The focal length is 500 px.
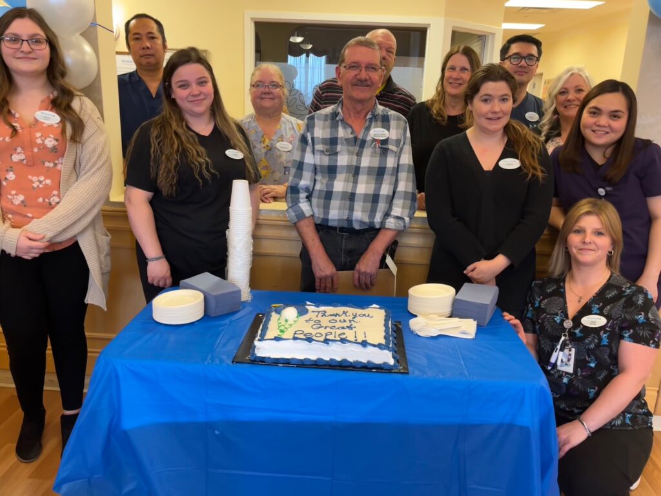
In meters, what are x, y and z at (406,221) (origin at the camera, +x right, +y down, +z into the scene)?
(0.28, -0.10, 1.80)

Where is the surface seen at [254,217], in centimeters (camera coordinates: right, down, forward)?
(-30, -12, 194)

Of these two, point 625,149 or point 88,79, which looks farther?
point 88,79

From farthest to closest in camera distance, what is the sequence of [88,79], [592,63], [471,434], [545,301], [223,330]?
[592,63], [88,79], [545,301], [223,330], [471,434]

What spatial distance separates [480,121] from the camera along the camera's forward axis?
166cm

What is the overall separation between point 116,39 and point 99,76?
12.0 ft

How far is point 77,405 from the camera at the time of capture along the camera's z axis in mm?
1880

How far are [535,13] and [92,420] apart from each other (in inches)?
329

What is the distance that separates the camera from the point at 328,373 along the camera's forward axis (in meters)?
1.07

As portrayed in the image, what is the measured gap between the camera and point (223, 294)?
1.32m

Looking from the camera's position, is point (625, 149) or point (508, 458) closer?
point (508, 458)

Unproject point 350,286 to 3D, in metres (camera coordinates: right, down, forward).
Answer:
(0.07, 0.14, 1.82)

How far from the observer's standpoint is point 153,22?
259 centimetres

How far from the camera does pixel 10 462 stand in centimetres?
185

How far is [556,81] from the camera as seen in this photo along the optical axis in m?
2.36

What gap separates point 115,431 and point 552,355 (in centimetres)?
123

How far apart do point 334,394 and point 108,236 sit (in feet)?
4.07

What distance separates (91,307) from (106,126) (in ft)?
2.74

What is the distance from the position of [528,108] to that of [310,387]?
209 centimetres

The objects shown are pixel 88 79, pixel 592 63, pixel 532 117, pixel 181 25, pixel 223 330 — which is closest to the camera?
pixel 223 330

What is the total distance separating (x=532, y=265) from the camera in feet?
5.80

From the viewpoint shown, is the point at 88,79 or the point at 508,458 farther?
the point at 88,79

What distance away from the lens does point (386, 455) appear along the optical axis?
108 cm
